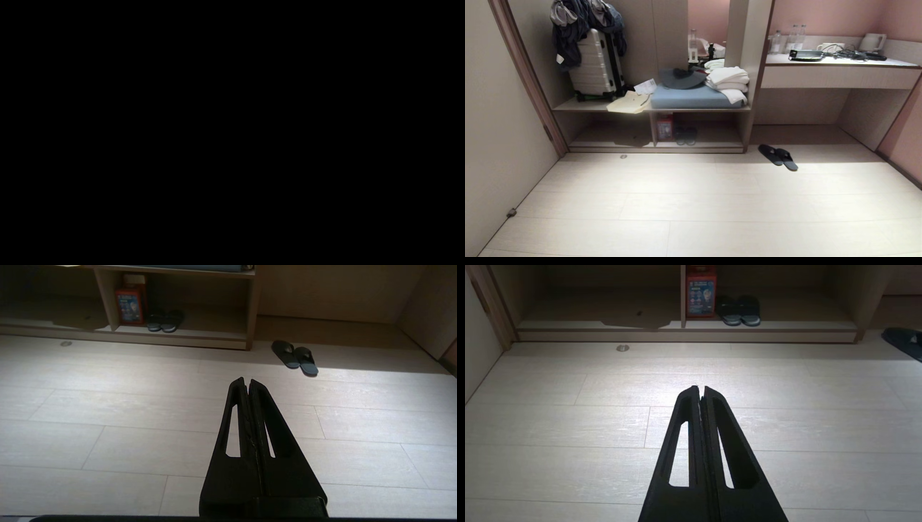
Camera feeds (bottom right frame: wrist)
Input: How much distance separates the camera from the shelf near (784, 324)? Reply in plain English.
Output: Around 4.7 ft.
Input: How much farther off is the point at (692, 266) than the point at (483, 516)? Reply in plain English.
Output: 2.2 ft behind.
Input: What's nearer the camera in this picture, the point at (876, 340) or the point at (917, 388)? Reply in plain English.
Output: The point at (917, 388), it seems.
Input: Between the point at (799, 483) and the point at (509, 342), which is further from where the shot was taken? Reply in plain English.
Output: I'd go with the point at (509, 342).
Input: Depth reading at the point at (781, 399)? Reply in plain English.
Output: 3.8 ft from the camera.
